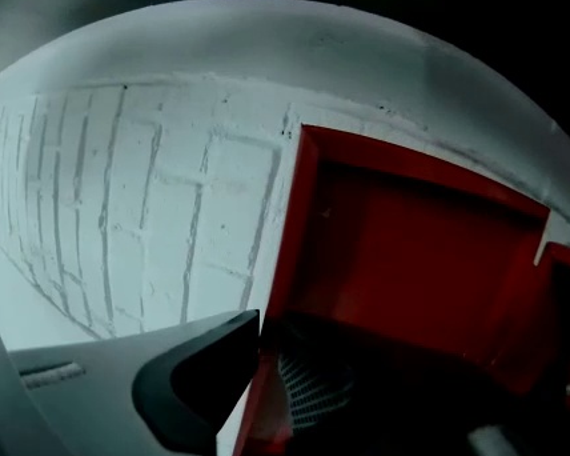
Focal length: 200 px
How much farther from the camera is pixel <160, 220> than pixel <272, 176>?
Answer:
2.4 cm
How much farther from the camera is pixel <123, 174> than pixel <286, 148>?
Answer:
2.3 cm
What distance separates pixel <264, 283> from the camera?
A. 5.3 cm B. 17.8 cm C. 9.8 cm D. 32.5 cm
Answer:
B.
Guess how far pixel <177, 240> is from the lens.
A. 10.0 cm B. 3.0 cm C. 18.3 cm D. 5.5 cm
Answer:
C.
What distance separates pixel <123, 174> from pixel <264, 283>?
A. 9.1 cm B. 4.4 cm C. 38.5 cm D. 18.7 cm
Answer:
D.
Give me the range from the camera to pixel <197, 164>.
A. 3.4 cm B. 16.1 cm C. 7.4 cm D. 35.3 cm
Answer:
B.
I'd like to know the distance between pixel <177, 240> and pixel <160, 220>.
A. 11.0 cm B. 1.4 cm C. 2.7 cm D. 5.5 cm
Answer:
C.
